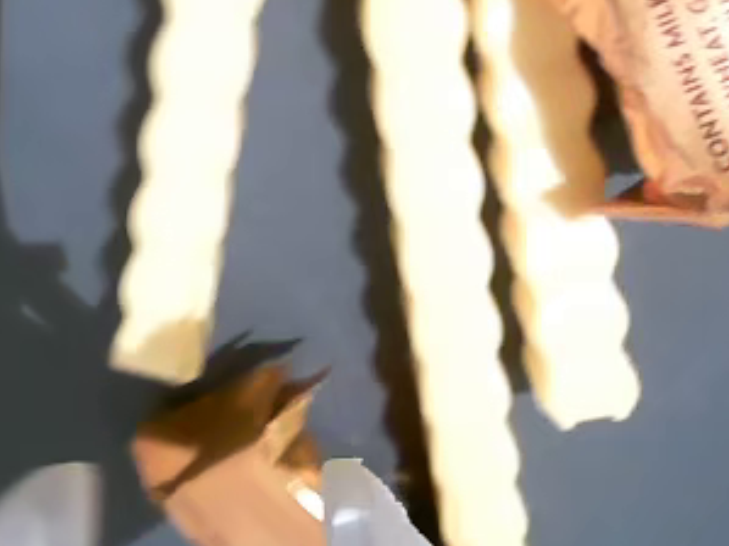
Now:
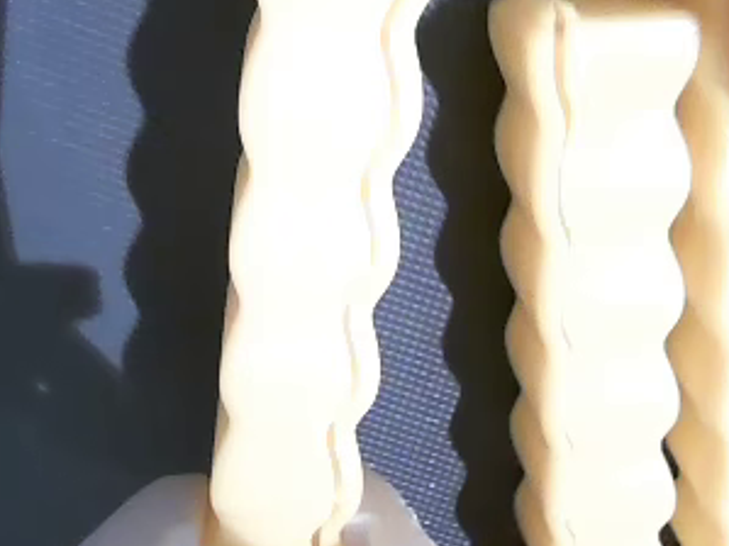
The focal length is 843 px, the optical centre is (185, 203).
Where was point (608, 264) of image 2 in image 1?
[426, 89]
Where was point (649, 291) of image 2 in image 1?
[456, 107]
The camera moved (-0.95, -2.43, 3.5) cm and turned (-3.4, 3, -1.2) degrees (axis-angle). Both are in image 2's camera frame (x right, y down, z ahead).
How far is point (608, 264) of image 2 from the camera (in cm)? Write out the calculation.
Match in image 1: (426, 89)
Lens distortion: small
With the camera's turn undone = (426, 89) rotated by (3.4, -3, 1.2) degrees = (384, 44)
Parallax in x = 384 - 608 = -224 px
Pixels from centre = 384 - 185 = 199 px
Depth = (focal length · move right - pixels from centre · move ahead) / parallax = (843 · (-0.95) - 199 · 3.5) / (-224) = (-800.85 - 696.5) / (-224) = -1497.35 / (-224) = 6.7 cm
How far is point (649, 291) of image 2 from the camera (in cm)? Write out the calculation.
Match in image 1: (456, 107)
Lens distortion: small
With the camera's turn undone = (456, 107) rotated by (3.4, -3, 1.2) degrees = (413, 63)
Parallax in x = 413 - 649 = -236 px
Pixels from centre = 413 - 185 = 228 px
Depth = (focal length · move right - pixels from centre · move ahead) / parallax = (843 · (-0.95) - 228 · 3.5) / (-236) = (-800.85 - 798) / (-236) = -1598.85 / (-236) = 6.8 cm
